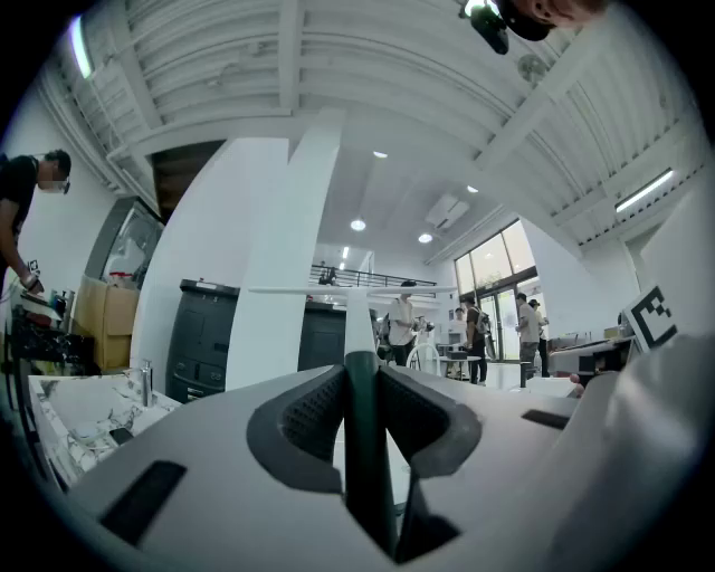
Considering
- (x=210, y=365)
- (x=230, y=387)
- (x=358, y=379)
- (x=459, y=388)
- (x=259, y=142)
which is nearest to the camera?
(x=459, y=388)

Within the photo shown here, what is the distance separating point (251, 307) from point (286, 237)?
295 millimetres

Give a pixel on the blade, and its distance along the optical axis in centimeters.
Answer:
[352, 294], 15.9 centimeters

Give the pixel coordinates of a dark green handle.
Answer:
(360, 448)

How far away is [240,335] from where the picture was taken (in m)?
0.477

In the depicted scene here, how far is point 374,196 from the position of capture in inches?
202.29

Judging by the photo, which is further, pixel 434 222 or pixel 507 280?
pixel 434 222

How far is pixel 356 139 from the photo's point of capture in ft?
3.744

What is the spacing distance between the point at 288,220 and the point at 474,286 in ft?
22.436

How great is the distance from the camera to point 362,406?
3.53 inches

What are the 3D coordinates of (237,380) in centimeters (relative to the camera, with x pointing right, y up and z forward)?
(-39.4, -31.4, 43.3)

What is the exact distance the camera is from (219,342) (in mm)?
679

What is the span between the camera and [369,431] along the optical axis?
7.9 centimetres

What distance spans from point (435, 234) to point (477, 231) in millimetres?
1655

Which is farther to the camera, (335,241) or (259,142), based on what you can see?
(335,241)

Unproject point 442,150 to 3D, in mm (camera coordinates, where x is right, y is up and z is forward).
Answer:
(765, 1223, 1207)

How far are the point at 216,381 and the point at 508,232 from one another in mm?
7043

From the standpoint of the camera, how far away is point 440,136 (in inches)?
43.77

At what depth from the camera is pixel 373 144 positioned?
119.0 centimetres
